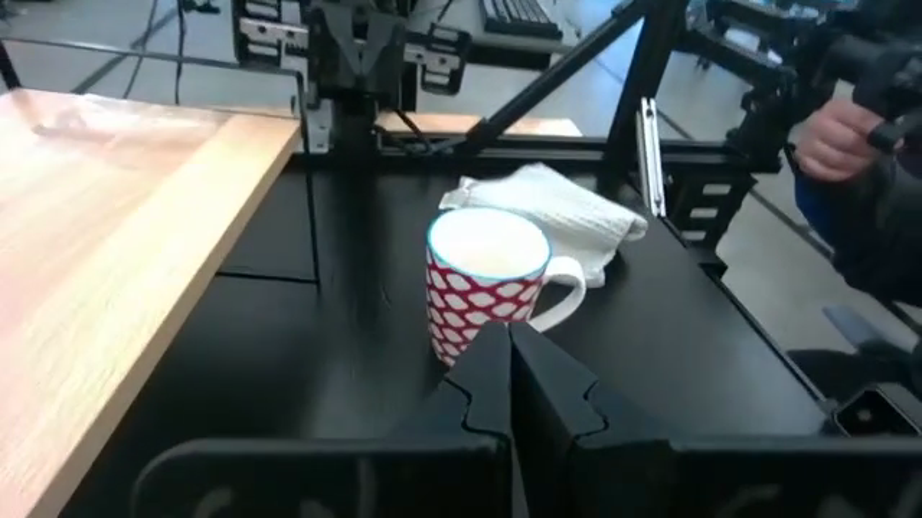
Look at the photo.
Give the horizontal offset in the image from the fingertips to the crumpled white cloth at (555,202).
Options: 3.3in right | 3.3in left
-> 3.3in right
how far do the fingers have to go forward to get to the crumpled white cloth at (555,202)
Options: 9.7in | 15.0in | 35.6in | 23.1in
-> 15.0in
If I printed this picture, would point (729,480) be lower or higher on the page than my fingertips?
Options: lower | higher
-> lower
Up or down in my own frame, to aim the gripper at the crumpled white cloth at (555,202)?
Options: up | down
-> down
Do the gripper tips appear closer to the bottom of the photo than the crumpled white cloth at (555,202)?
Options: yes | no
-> yes
